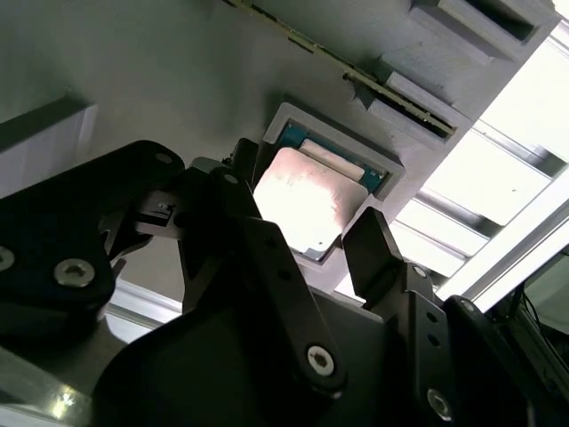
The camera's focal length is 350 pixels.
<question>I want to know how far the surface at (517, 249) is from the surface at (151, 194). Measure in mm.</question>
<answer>That's roughly 185 mm.</answer>
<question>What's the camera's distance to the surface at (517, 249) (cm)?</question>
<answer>The depth is 19 cm.</answer>
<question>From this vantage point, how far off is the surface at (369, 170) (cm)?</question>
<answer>14 cm.</answer>
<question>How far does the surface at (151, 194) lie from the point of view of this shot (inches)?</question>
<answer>Estimated at 4 in.</answer>
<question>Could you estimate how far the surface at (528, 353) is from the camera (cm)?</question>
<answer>The camera is 85 cm from the surface at (528, 353).</answer>
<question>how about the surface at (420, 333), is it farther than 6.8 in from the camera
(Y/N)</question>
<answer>N</answer>
